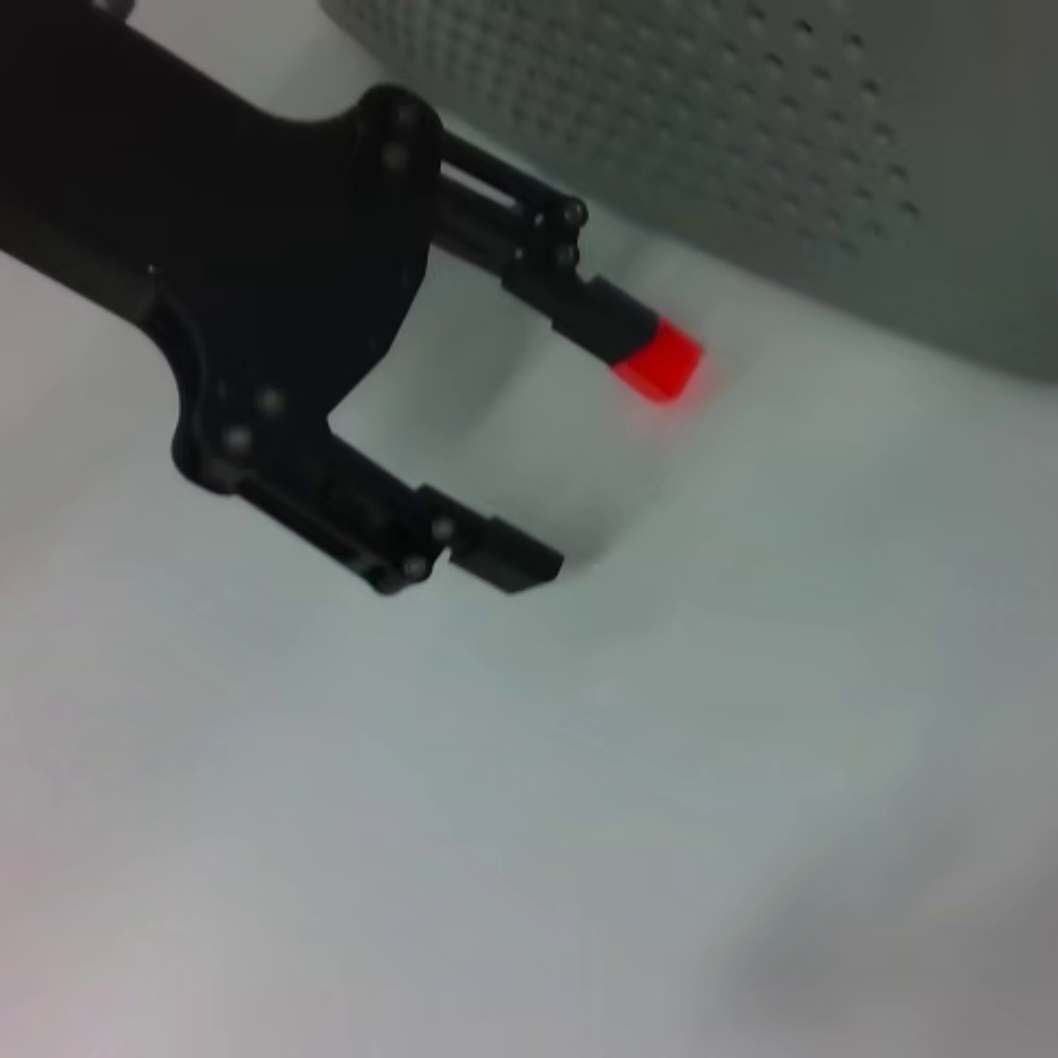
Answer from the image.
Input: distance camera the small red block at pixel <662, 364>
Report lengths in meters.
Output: About 0.314 m.
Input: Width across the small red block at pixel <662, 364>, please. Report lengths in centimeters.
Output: About 1.8 cm.
